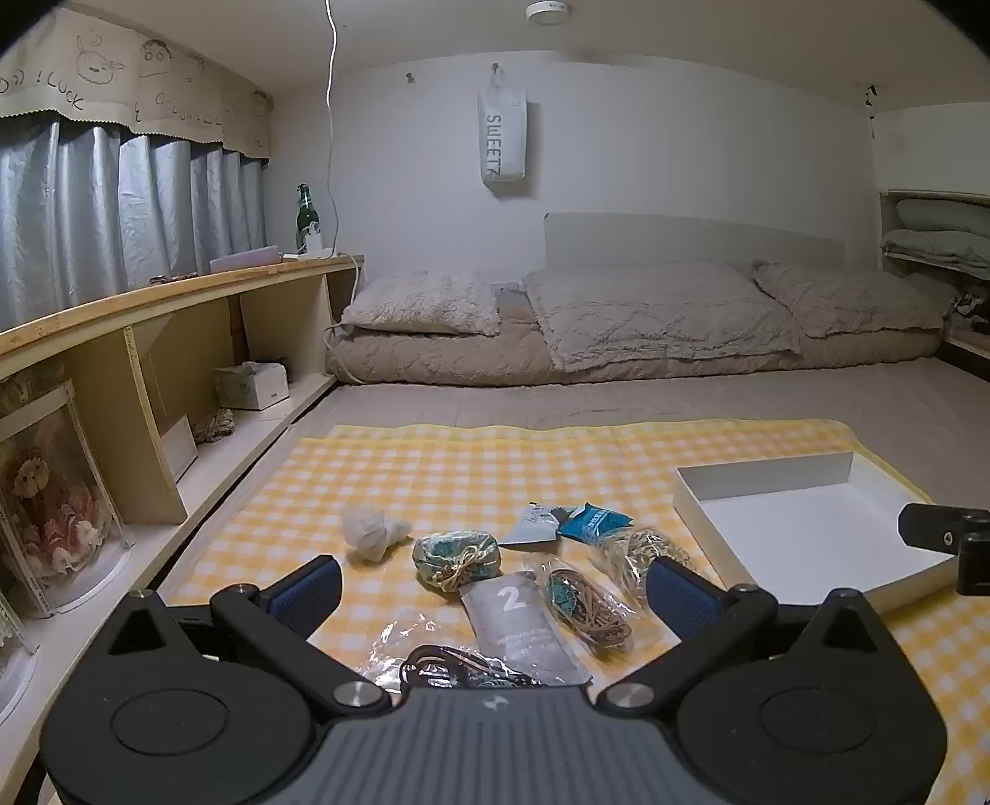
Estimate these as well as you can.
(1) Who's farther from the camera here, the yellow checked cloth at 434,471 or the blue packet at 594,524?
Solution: yellow checked cloth
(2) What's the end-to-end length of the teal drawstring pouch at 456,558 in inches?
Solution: 3.3
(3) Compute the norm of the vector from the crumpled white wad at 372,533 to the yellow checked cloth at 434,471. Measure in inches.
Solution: 9.0
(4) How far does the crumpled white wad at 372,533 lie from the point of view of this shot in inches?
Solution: 18.3
